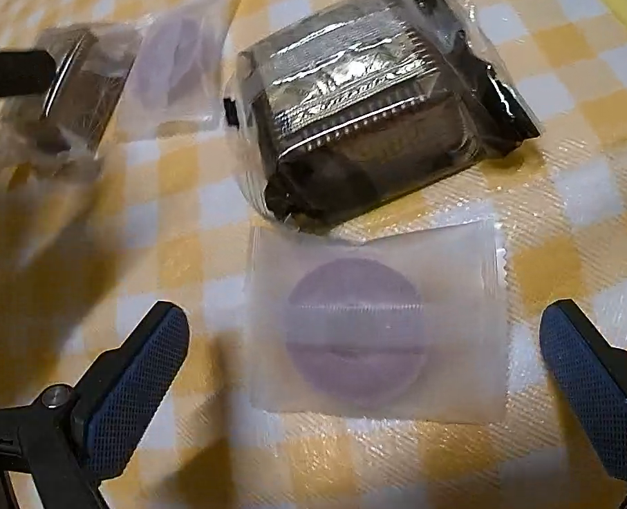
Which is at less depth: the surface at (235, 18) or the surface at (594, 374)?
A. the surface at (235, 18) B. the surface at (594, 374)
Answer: B
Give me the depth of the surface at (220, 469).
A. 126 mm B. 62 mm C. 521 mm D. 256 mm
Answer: A
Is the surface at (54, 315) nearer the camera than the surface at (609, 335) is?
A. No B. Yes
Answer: A
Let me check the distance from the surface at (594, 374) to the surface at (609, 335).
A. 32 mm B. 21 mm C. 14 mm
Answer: A
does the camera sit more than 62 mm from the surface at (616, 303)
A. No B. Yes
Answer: B
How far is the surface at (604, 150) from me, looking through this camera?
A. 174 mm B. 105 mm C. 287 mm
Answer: B
